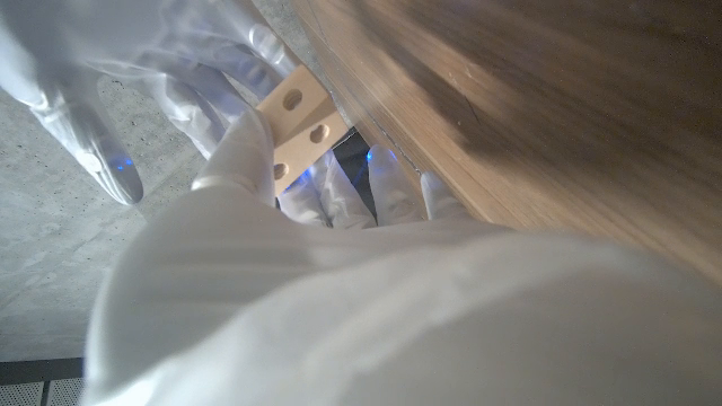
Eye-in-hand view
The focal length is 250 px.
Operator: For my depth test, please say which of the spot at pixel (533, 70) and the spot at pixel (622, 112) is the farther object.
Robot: the spot at pixel (533, 70)
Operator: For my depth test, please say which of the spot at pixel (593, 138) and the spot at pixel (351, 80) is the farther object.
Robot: the spot at pixel (351, 80)
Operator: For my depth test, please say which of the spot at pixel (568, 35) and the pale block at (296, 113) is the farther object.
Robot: the pale block at (296, 113)
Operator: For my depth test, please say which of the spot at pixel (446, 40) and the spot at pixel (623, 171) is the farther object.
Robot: the spot at pixel (446, 40)
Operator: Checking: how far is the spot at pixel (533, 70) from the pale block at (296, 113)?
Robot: approximately 10.3 cm
